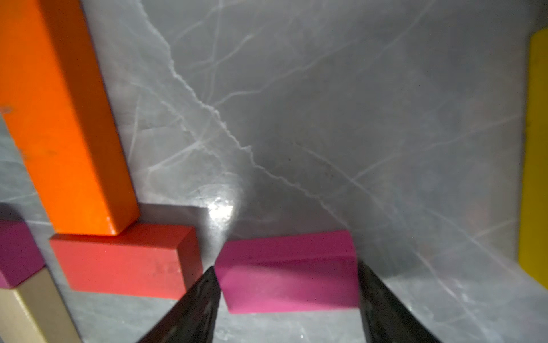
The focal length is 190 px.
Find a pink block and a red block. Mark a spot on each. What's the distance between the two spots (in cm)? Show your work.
Pink block: pixel (284, 279), depth ≈ 8.3 cm
Red block: pixel (124, 264), depth ≈ 8.8 cm
Difference in the image plane ≈ 7.3 cm
Depth difference = 8.8 - 8.3 = 0.5 cm
Total distance = sqrt(difference in the image plane^2 + depth difference^2) = sqrt(7.3^2 + 0.5^2) = 7.3 cm
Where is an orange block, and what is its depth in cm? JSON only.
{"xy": [65, 118], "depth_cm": 6.7}
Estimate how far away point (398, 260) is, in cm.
9.1
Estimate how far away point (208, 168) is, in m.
0.08
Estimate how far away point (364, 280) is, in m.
0.08
